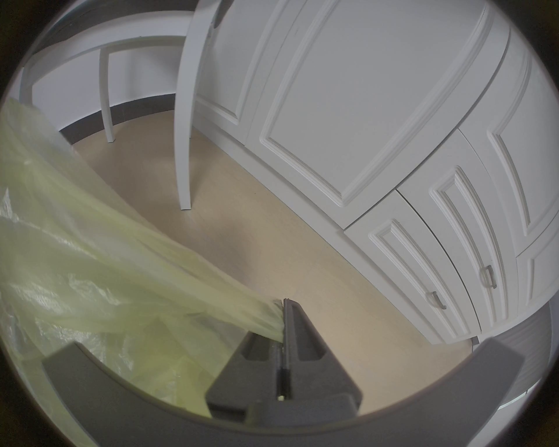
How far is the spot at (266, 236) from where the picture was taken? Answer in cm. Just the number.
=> 39.8
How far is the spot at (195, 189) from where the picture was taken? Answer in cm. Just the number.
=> 38.6
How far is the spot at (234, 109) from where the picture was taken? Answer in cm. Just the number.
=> 38.3
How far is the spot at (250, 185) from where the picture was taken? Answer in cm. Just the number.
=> 47.9
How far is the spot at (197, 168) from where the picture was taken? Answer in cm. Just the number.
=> 42.8
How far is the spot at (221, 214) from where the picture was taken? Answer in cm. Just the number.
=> 37.8
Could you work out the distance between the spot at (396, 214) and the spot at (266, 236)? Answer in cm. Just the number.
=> 32.6
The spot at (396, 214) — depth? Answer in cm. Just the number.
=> 29.4
